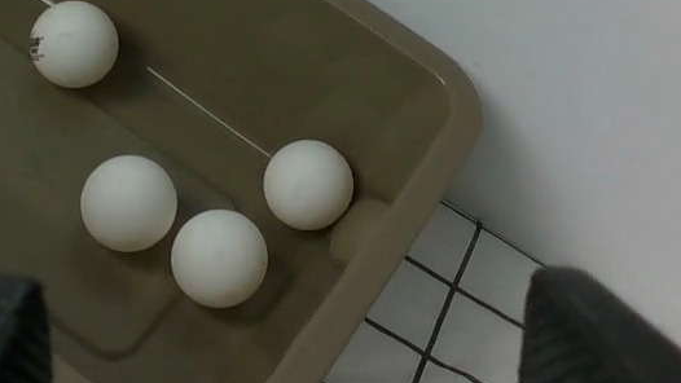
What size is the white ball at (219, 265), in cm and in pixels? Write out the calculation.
Physical size ≈ 3.9 cm
Edge pixels: (219, 210), (219, 307)
Size in the image = 307 − 210 = 97 px
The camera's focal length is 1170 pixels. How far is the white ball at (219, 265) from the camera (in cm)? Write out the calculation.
Depth = focal length × physical size ÷ size in the image = 1170 × 3.9 ÷ 97 = 47.0 cm
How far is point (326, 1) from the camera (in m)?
0.51
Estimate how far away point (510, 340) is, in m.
0.54
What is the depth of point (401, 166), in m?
0.51
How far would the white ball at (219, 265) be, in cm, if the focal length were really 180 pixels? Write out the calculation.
Depth = focal length × physical size ÷ size in the image = 180 × 3.9 ÷ 97 = 7.2 cm
